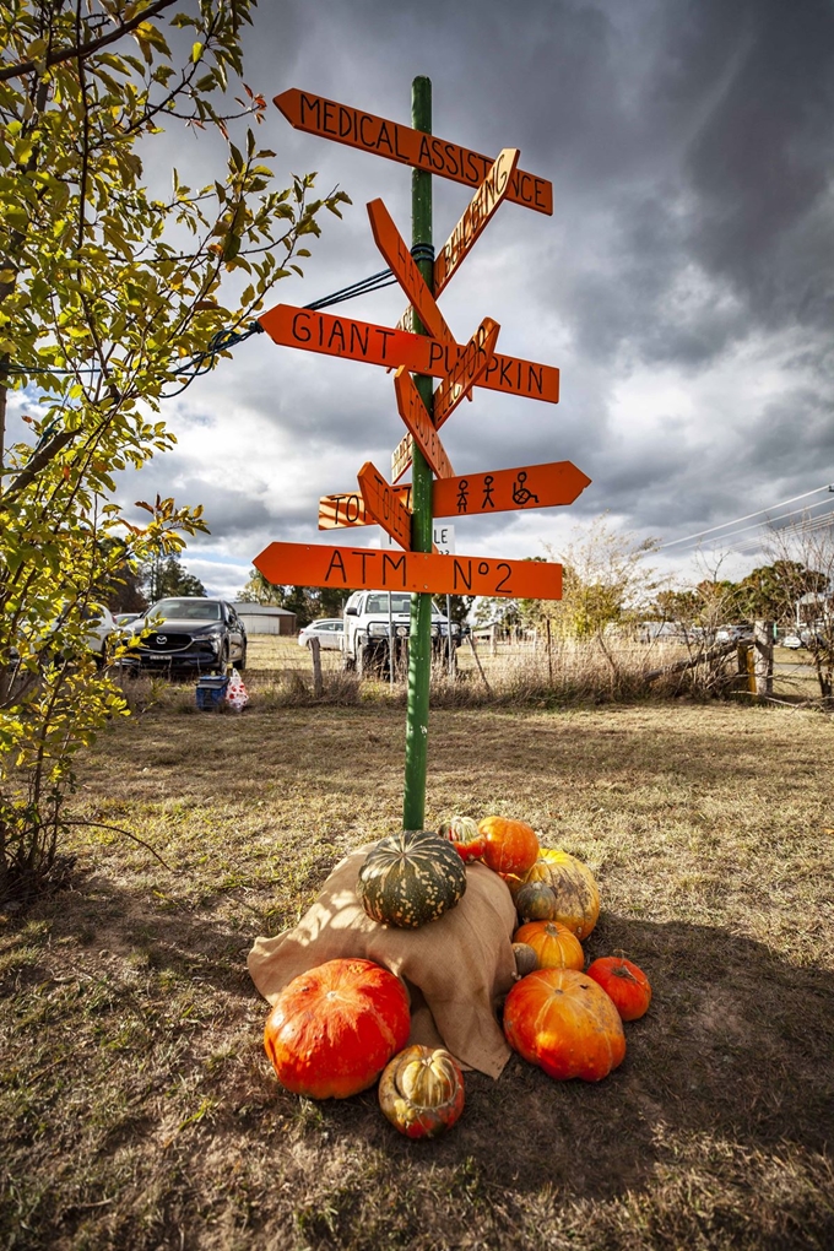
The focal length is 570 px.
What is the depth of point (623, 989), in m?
2.09
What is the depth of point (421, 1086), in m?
1.60
